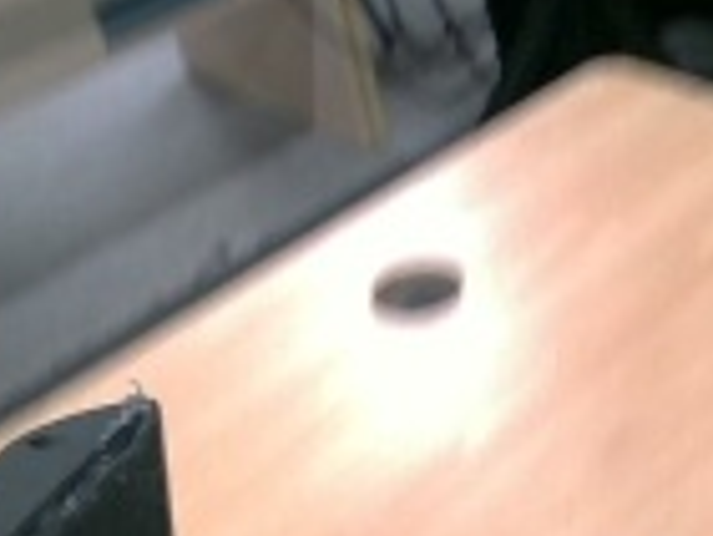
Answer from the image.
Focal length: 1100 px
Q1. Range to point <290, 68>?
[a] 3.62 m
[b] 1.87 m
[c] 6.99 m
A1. [b]

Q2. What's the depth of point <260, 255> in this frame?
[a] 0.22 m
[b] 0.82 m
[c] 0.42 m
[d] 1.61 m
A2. [d]

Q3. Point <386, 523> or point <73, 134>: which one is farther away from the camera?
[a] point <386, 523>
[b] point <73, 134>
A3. [b]

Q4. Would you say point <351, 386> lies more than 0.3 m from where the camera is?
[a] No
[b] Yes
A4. [b]

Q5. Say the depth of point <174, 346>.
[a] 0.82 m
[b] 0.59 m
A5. [b]

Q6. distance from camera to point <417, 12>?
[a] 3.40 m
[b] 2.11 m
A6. [b]

